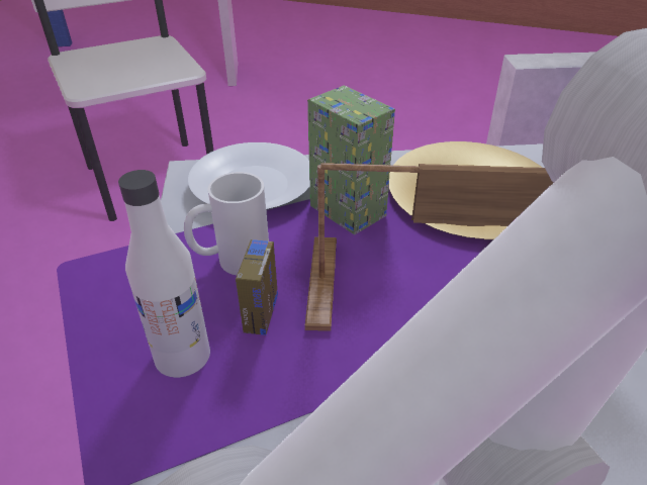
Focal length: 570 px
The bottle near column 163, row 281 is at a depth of 20.5 in.
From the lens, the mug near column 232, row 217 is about 26.3 in away.
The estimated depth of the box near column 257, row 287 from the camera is 23.7 in.
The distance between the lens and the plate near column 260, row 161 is 36.4 in.
